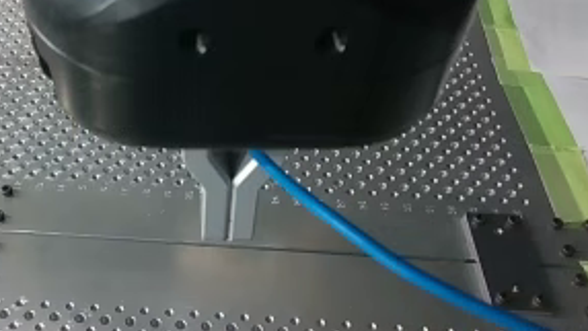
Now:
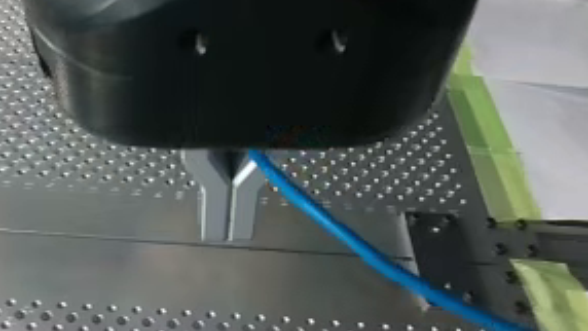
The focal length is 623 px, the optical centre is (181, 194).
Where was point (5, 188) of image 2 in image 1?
[60, 192]
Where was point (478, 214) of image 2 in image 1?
[543, 215]
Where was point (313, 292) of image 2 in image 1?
[374, 296]
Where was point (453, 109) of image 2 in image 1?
[511, 107]
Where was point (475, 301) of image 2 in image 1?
[545, 305]
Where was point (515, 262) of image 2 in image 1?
[584, 264]
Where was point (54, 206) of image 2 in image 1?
[109, 210]
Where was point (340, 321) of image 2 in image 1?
[403, 326]
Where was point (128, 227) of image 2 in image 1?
[183, 230]
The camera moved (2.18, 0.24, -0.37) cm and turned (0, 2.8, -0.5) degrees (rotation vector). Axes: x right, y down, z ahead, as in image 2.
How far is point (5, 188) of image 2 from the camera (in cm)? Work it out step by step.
Match in image 1: (60, 192)
Lens distortion: small
With the camera's turn undone = (60, 192) rotated by (0, -2.8, 0.5) degrees = (28, 191)
Parallax in x = 28 − 5 = 23 px
Pixels from centre = 28 − 181 = -153 px
Depth = (focal length × move right − pixels from centre × move ahead) / parallax = (623 × 2.18 − (-153) × (-0.37)) / 23 = (1358.14 − 56.61) / 23 = 1301.53 / 23 = 56.6 cm
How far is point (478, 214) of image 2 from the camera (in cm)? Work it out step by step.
Match in image 1: (543, 215)
Lens distortion: small
With the camera's turn undone = (543, 215) rotated by (0, -2.8, 0.5) degrees = (503, 217)
Parallax in x = 503 − 478 = 25 px
Pixels from centre = 503 − 181 = 322 px
Depth = (focal length × move right − pixels from centre × move ahead) / parallax = (623 × 2.18 − 322 × (-0.37)) / 25 = (1358.14 − (-119.14)) / 25 = 1477.28 / 25 = 59.1 cm
